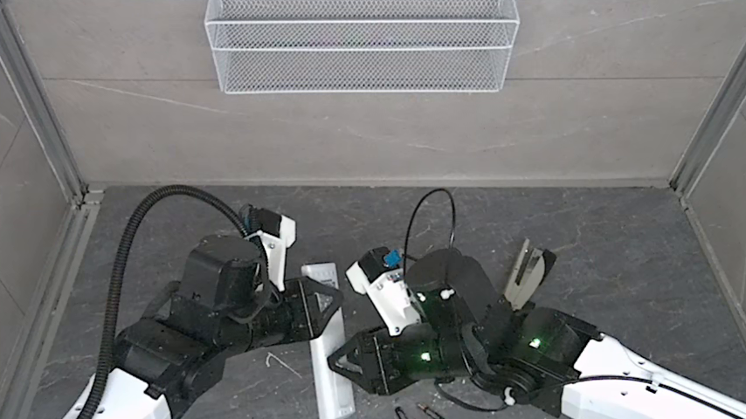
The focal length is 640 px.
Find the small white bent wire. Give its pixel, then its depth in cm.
(270, 354), 99.9 cm
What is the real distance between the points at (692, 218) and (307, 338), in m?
0.937
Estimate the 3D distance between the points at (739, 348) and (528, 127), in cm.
50.4
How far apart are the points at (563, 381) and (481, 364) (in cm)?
7.5
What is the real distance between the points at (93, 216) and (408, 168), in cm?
60.6
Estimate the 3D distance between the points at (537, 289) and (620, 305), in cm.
14.0
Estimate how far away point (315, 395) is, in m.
0.725
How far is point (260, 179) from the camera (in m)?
1.260
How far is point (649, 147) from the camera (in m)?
1.210
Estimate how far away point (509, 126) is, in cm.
115.9
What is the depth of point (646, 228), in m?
1.164
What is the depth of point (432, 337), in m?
0.625
